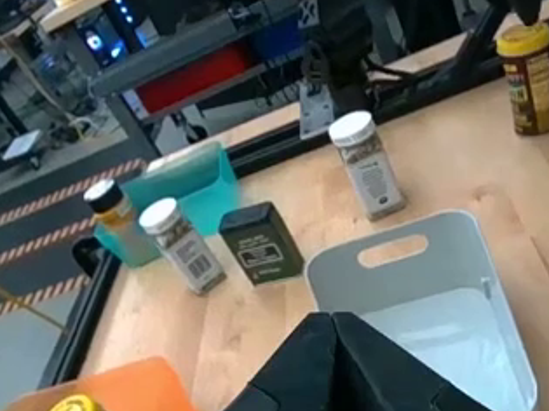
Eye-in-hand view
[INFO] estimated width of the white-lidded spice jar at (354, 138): 4cm.
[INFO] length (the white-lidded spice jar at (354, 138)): 11cm.
